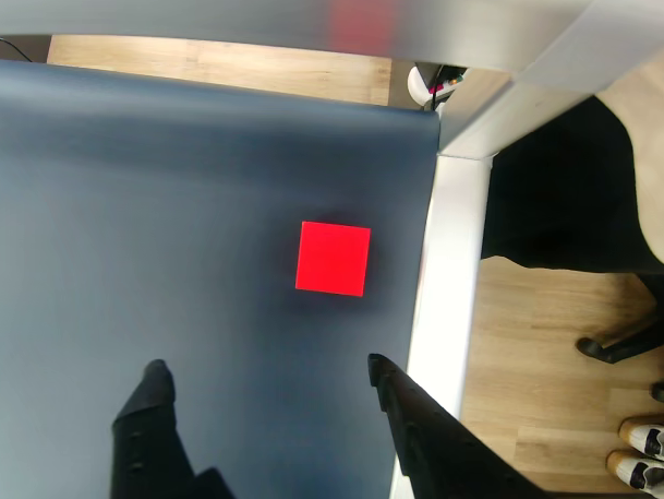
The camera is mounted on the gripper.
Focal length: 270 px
Locate a dark mat and estimate the distance from the camera (cm).

[142, 210], 17 cm

